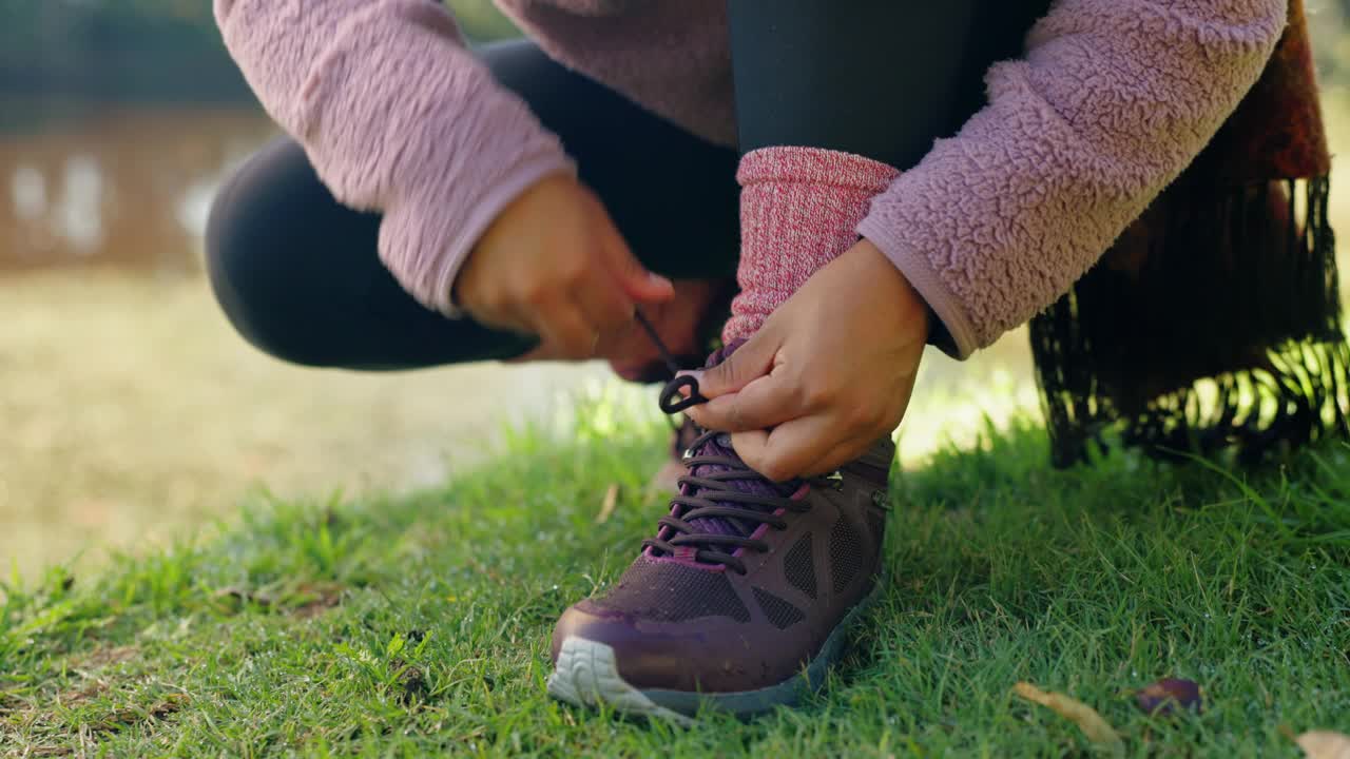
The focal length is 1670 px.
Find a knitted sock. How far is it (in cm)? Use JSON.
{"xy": [795, 221], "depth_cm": 89.6}
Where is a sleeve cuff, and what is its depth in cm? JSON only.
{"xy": [928, 289], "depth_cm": 86.4}
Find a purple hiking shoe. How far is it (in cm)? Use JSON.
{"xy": [729, 589], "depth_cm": 89.5}
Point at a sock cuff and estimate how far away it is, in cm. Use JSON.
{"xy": [814, 168], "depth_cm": 89.7}
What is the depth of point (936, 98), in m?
0.922
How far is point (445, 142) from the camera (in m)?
0.851
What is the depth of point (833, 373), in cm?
84.6
